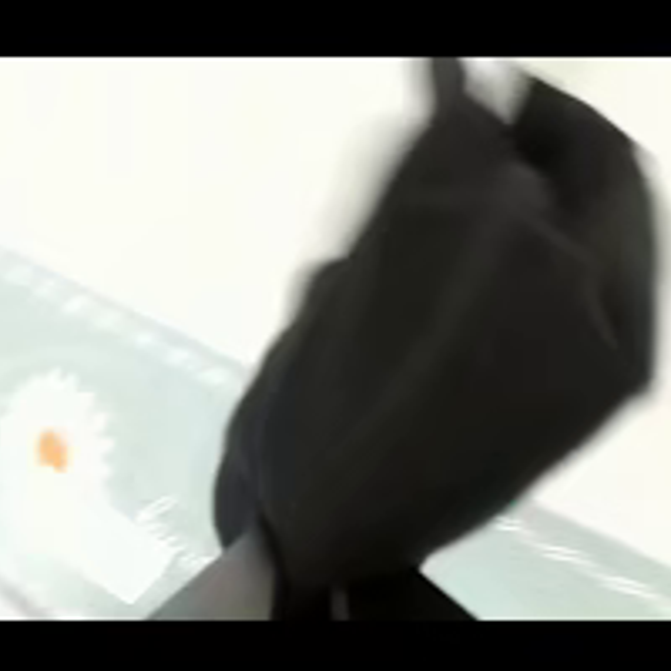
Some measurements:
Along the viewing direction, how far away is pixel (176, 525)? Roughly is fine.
About 21 inches.
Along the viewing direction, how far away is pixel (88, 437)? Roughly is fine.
About 23 inches.
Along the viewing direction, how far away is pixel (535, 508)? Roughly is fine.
About 16 inches.
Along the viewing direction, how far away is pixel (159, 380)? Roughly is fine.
About 22 inches.
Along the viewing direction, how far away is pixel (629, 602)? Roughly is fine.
About 16 inches.
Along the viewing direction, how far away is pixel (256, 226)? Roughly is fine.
About 19 inches.
